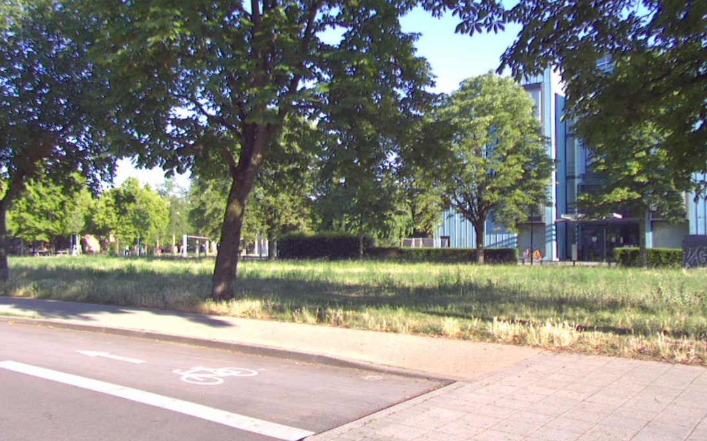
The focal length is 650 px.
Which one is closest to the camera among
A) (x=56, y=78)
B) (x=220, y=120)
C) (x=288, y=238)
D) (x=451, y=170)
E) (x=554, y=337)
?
(x=554, y=337)

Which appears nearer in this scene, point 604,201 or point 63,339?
point 63,339

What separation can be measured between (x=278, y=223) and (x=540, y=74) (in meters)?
33.3

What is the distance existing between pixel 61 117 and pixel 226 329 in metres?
11.3

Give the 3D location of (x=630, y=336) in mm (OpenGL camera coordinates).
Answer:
(3468, -1416, -8315)

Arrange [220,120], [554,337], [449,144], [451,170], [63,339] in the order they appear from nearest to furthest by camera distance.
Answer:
[554,337] < [63,339] < [449,144] < [451,170] < [220,120]

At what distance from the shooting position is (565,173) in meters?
50.9

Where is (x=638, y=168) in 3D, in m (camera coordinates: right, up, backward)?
(12.88, 2.28, -29.99)

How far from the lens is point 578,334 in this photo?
8.49 m

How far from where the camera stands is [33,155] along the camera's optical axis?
1888cm

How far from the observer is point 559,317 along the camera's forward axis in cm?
1059

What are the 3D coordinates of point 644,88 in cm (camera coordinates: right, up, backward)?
(508, 225, -1163)

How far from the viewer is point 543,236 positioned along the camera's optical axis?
4933 cm

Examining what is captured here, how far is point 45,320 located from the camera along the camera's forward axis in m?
11.3

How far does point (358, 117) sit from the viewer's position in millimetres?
11784

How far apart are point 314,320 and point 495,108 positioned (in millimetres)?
25935

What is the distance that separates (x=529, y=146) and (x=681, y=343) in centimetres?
2753

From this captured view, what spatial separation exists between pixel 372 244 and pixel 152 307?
119ft

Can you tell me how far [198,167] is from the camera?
13.8 metres

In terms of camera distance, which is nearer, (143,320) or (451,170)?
(143,320)

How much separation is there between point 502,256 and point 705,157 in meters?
30.1

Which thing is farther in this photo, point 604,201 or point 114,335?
point 604,201

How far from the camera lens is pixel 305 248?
5290 centimetres
